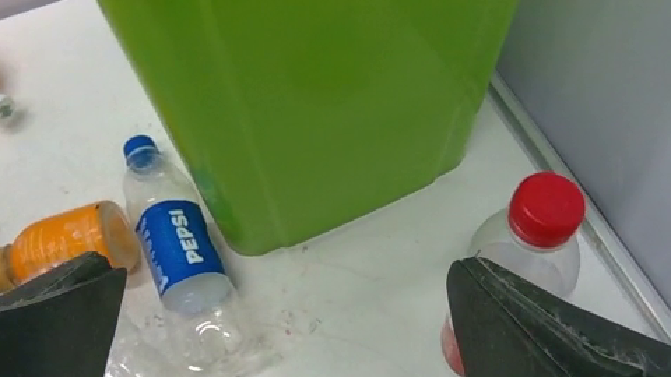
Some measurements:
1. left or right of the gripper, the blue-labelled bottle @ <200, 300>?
left
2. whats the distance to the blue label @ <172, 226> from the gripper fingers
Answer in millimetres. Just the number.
344
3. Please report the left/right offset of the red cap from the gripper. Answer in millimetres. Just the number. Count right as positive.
116
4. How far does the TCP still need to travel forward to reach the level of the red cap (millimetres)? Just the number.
85
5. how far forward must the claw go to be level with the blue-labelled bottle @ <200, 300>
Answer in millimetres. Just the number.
147
